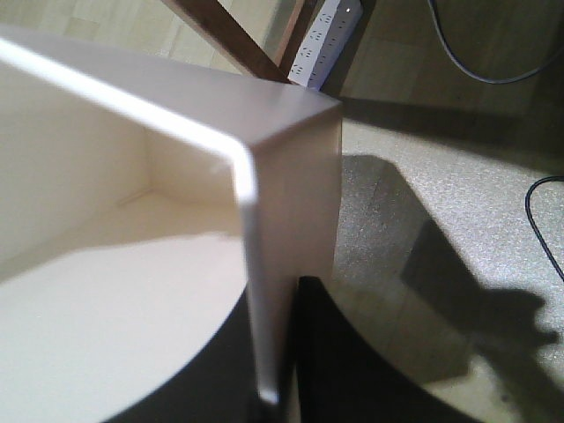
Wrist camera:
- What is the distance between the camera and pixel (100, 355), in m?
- about 0.254 metres
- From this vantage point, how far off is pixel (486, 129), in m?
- about 0.825 metres
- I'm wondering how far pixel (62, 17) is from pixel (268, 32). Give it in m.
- about 0.697 metres
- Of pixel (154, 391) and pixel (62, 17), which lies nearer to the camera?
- pixel (154, 391)
